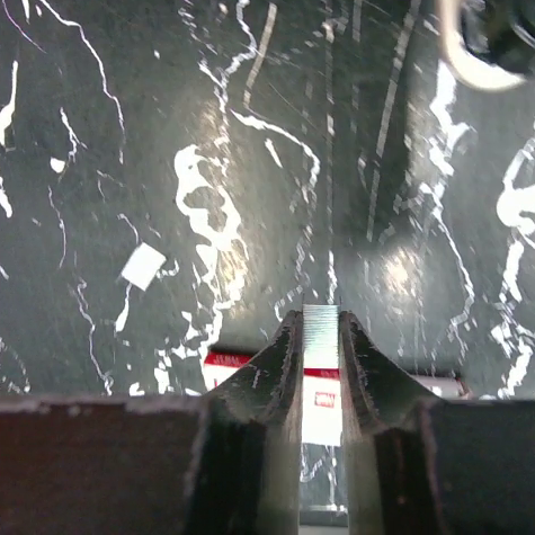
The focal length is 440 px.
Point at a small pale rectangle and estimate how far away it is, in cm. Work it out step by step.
Location: (146, 259)
Opposite edges: (130, 257), (155, 274)
Size in the image = √((155 − 130)² + (274 − 257)²) = 30 px
Actual size ≈ 1.3 cm
Distance from the camera = focal length × actual size ÷ size in the image = 440 × 1.3 ÷ 30 = 19.1 cm
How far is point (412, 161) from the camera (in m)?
0.170
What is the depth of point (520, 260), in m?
0.183
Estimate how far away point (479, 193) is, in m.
0.173
